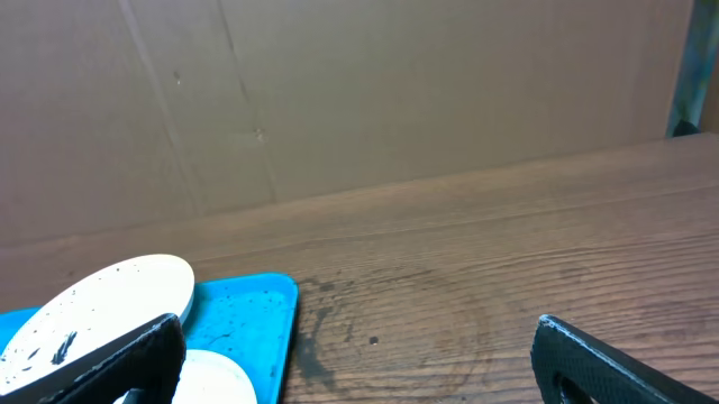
How much more forward travel do the fingers need to be level with the tray at 243,320? 218 millimetres
How far do the fingertips need to slide left or right to match up with the tray at 243,320? 118 millimetres to the left
